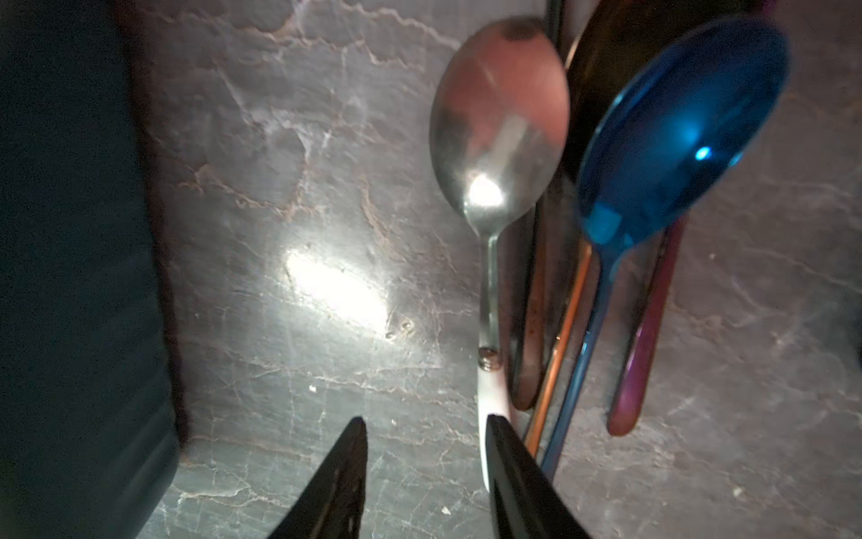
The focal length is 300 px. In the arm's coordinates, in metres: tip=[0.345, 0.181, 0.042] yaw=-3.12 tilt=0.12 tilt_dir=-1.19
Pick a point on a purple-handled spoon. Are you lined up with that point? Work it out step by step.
Purple-handled spoon: pixel (643, 336)
Where the gripper would land: (430, 367)
Error right in the picture ≈ 0.079 m
Error up in the picture ≈ 0.018 m
Picture right, in the arm's axes = (cos(yaw), sin(yaw)) = (cos(-3.12), sin(-3.12)) = (-1.000, -0.022)
Picture up, in the arm's axes = (-sin(yaw), cos(yaw)) = (0.022, -1.000)
Move = error right × picture right + error up × picture up = 0.079 × (-1.000, -0.022) + 0.018 × (0.022, -1.000) = (-0.079, -0.020) m
Target = tip + move = (0.345, 0.181) + (-0.079, -0.020) = (0.266, 0.161) m
Distance to move = √((-0.079)² + (-0.020)²) = 0.081 m
Lined up (within 0.02 m)? 0.081 ≥ 0.02, so no
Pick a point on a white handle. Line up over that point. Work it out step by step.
White handle: pixel (493, 395)
Where the gripper would land: (430, 367)
Error right in the picture ≈ 0.023 m
Error up in the picture ≈ 0.002 m
Picture right, in the arm's axes = (cos(yaw), sin(yaw)) = (cos(-3.12), sin(-3.12)) = (-1.000, -0.022)
Picture up, in the arm's axes = (-sin(yaw), cos(yaw)) = (0.022, -1.000)
Move = error right × picture right + error up × picture up = 0.023 × (-1.000, -0.022) + 0.002 × (0.022, -1.000) = (-0.023, -0.003) m
Target = tip + move = (0.345, 0.181) + (-0.023, -0.003) = (0.322, 0.178) m
Distance to move = √((-0.023)² + (-0.003)²) = 0.023 m
Lined up before moving (within 0.02 m)? 0.023 ≥ 0.02, so no
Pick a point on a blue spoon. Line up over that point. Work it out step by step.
Blue spoon: pixel (676, 126)
Where the gripper would land: (430, 367)
Error right in the picture ≈ 0.054 m
Error up in the picture ≈ 0.084 m
Picture right, in the arm's axes = (cos(yaw), sin(yaw)) = (cos(-3.12), sin(-3.12)) = (-1.000, -0.022)
Picture up, in the arm's axes = (-sin(yaw), cos(yaw)) = (0.022, -1.000)
Move = error right × picture right + error up × picture up = 0.054 × (-1.000, -0.022) + 0.084 × (0.022, -1.000) = (-0.052, -0.085) m
Target = tip + move = (0.345, 0.181) + (-0.052, -0.085) = (0.293, 0.096) m
Distance to move = √((-0.052)² + (-0.085)²) = 0.100 m
Lined up before moving (within 0.02 m)? 0.100 ≥ 0.02, so no
